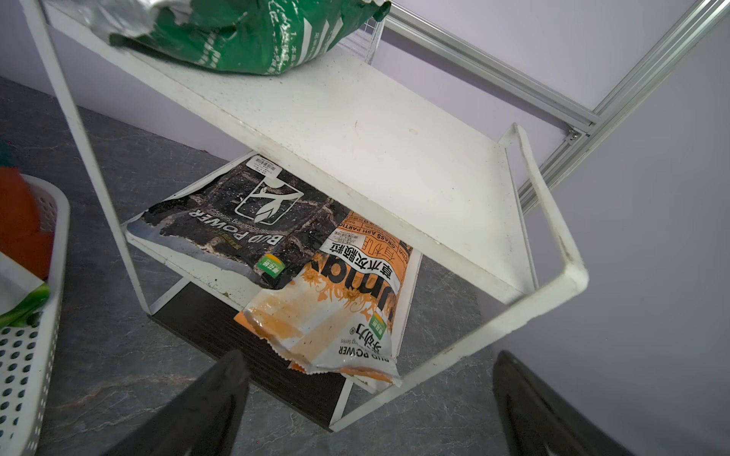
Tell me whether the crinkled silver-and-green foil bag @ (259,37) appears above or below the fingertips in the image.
above

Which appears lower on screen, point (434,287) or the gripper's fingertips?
the gripper's fingertips

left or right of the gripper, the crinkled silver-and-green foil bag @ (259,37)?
left

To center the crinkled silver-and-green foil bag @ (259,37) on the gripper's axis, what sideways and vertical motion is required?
left 0.061 m, then up 0.110 m

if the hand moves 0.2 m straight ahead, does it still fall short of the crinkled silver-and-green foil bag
no

